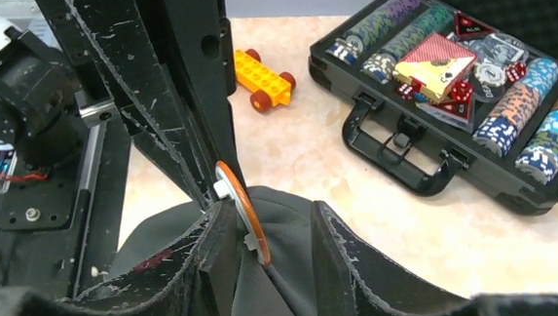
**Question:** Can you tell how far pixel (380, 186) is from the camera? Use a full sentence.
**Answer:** The picture puts pixel (380, 186) at a depth of 487 millimetres.

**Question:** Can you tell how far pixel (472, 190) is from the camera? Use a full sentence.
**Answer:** The picture puts pixel (472, 190) at a depth of 489 millimetres.

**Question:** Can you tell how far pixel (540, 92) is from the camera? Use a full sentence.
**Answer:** The picture puts pixel (540, 92) at a depth of 497 millimetres.

